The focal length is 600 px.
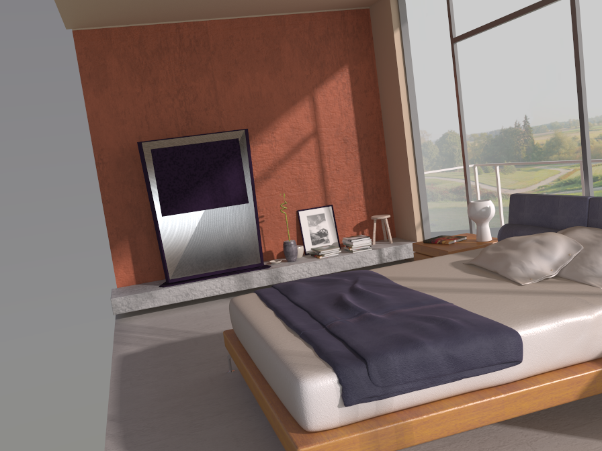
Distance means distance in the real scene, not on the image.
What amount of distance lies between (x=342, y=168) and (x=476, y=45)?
17.2 m

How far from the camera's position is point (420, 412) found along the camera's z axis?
262cm

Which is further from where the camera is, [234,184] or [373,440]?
[234,184]

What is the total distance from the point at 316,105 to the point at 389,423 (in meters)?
5.24

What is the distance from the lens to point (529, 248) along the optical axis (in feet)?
12.2

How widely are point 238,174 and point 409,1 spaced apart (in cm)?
1893

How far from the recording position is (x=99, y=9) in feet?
19.1

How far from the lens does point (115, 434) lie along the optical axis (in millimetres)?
3519

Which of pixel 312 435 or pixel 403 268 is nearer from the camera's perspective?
pixel 312 435

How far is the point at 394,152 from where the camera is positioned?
7338 millimetres

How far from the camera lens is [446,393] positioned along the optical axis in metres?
2.69

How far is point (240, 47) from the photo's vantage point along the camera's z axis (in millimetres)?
6941

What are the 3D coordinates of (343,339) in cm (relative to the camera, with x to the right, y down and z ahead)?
(20, 55, 285)

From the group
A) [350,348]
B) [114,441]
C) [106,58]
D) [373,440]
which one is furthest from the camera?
[106,58]

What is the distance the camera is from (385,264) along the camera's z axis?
7433mm

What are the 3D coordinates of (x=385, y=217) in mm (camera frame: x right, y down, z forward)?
(1029, -102, 7238)

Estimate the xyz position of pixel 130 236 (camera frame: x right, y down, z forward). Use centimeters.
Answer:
(-195, 13, 675)

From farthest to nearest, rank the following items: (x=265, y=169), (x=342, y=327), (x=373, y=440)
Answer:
(x=265, y=169) > (x=342, y=327) > (x=373, y=440)

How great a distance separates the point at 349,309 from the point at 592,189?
2.39m

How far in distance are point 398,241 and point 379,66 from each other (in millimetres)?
2161

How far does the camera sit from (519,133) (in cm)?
2227

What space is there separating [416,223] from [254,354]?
166 inches

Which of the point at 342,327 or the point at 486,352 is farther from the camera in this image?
the point at 342,327
